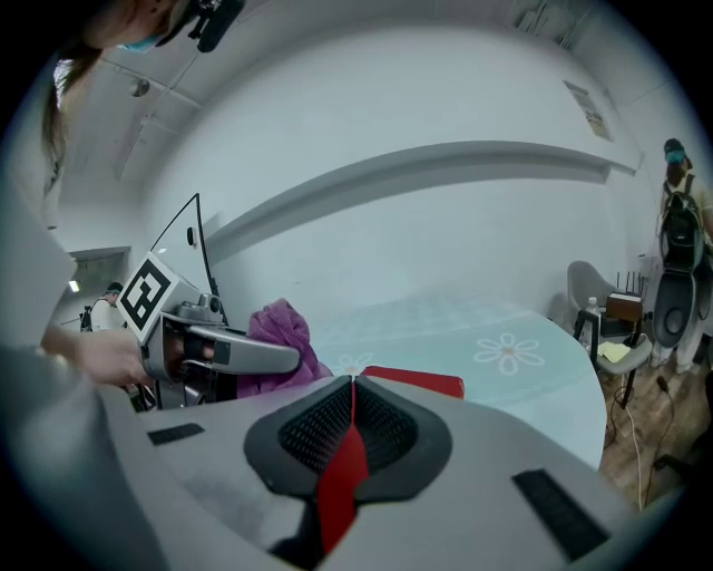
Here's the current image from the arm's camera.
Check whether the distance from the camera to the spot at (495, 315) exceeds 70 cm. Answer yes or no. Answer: no
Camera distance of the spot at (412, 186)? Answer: 75.4 cm
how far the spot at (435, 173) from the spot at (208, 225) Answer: 142.7 cm
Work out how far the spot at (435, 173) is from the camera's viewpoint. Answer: 71.6 cm
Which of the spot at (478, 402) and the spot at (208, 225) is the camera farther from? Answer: the spot at (208, 225)
